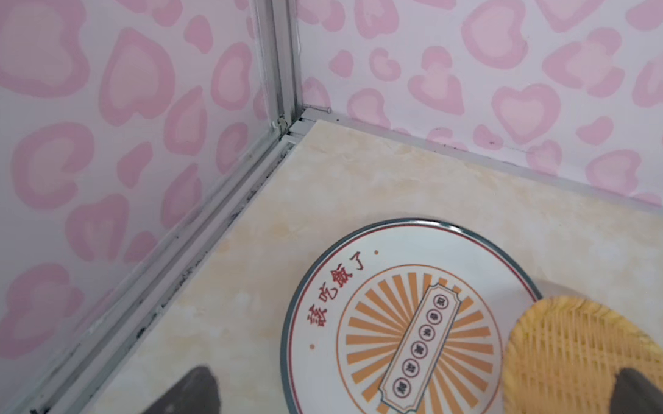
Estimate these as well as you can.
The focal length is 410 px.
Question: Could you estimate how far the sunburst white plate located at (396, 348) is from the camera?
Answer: Around 311 millimetres.

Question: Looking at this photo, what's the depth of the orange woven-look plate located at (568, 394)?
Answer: Around 262 millimetres.

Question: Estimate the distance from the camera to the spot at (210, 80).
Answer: Around 435 millimetres.

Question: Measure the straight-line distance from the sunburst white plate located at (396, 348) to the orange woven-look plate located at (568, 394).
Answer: Around 121 millimetres.

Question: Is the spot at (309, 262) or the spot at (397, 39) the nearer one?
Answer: The spot at (309, 262).

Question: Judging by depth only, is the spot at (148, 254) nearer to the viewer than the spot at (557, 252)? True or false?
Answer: False.

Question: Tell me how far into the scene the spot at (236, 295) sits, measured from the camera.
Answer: Around 353 millimetres.

